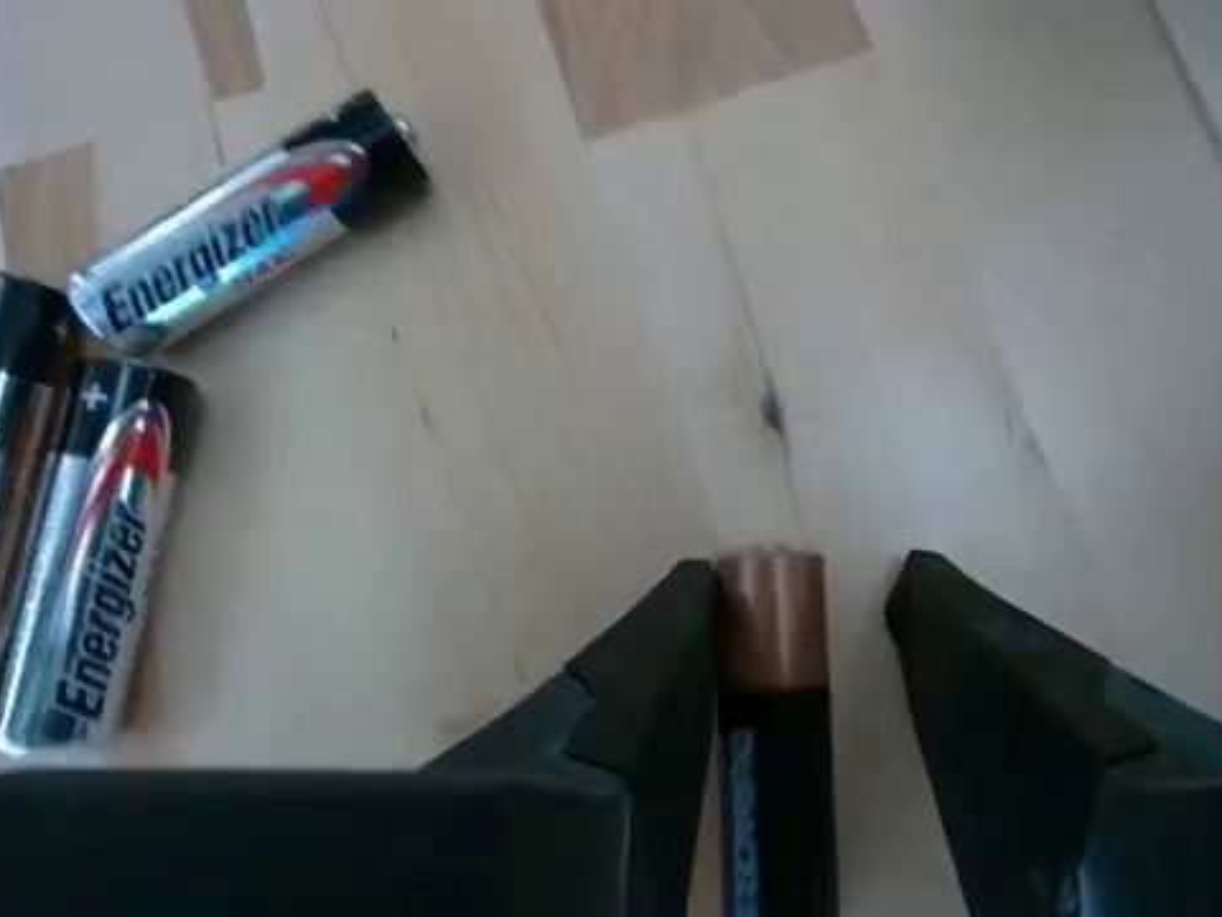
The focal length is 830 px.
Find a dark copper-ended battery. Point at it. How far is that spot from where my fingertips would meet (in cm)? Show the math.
Where the fingertips would meet: at (807, 609), depth ≈ 10.9 cm
Dark copper-ended battery: at (770, 668), depth ≈ 9.2 cm
Ahead = object depth - fingertip depth = 9.2 - 10.9 = -1.7 cm
Right of the fingertips ≈ -0.6 cm
Down from the fingertips ≈ 0.4 cm
Total distance = √(ahead² + right² + down²) = √((-1.7)² + (-0.6)² + 0.4²) = 1.8 cm
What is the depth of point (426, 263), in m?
0.103
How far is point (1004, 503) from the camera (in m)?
0.100
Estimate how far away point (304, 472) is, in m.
0.100
